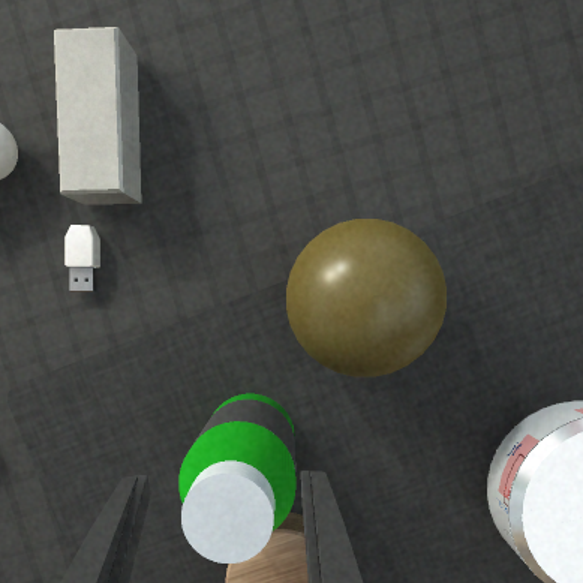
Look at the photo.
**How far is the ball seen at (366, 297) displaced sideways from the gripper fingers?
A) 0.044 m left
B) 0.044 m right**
B

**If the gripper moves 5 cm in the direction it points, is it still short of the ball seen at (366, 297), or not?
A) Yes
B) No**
A

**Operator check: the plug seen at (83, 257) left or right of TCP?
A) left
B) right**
A

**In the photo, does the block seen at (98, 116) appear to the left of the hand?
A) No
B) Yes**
B

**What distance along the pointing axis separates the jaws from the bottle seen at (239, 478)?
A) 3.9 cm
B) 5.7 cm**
B

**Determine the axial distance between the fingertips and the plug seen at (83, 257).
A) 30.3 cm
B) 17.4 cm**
B

